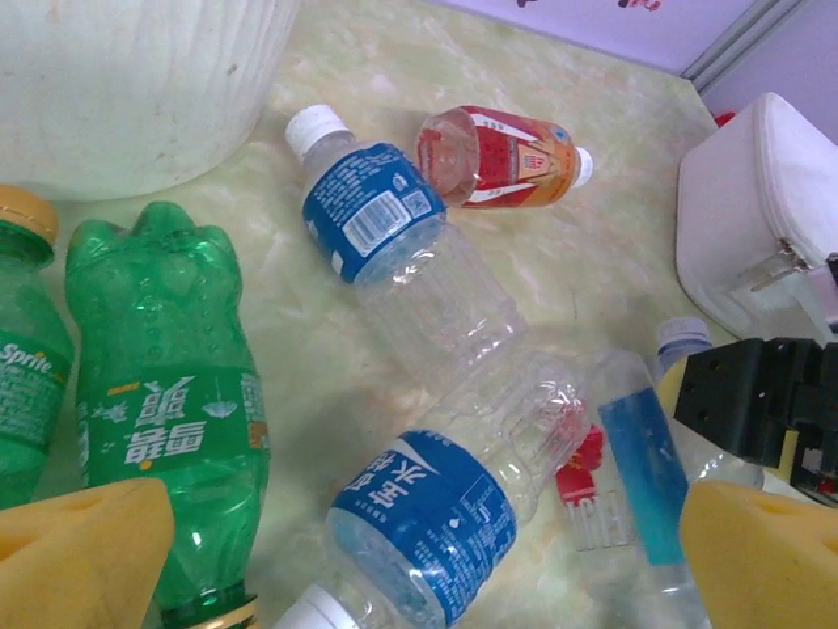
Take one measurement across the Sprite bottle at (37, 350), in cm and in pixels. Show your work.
True span ~ 10.2 cm
Endpoints: (37, 197), (37, 485)
Span in pixels = 485 - 197 = 288 px
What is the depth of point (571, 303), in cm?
35.7
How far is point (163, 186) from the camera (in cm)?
25.0
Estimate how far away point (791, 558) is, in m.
0.068
